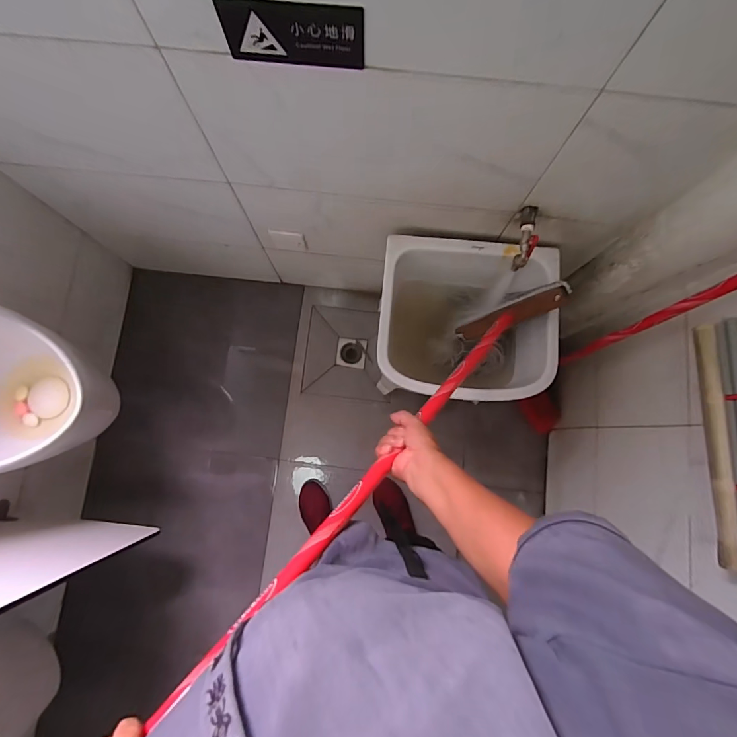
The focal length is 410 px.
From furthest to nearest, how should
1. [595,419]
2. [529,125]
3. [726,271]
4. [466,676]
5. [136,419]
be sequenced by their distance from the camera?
[136,419] > [595,419] > [726,271] > [529,125] > [466,676]

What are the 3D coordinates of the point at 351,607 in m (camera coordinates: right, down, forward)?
(-0.011, 0.158, 0.267)

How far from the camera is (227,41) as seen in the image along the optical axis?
51.7 cm

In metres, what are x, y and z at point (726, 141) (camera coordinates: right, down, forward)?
(0.496, -0.315, 0.576)

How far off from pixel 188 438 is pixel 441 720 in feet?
4.05

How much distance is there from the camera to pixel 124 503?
1.16 metres

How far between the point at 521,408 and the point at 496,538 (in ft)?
3.01

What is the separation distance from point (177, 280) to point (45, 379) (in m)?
0.56

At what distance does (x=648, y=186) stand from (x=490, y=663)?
30.42 inches

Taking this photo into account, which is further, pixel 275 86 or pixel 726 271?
pixel 726 271

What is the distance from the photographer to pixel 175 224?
1.10 m

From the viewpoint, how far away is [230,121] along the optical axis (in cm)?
67.0

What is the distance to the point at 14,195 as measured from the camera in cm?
89.2

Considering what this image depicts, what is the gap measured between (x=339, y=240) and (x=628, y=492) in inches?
34.08

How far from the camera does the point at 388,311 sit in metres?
0.88

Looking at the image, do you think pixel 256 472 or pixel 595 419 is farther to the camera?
pixel 256 472

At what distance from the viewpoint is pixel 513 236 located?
87.8cm

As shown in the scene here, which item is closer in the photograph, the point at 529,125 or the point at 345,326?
the point at 529,125

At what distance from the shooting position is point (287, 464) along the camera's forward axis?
1.26 metres

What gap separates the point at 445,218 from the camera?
0.86 meters

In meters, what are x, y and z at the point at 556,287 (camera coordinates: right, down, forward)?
(0.371, -0.160, 0.809)

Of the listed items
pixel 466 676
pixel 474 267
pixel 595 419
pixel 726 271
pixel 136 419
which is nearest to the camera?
pixel 466 676

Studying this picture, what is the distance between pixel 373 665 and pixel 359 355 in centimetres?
110.6
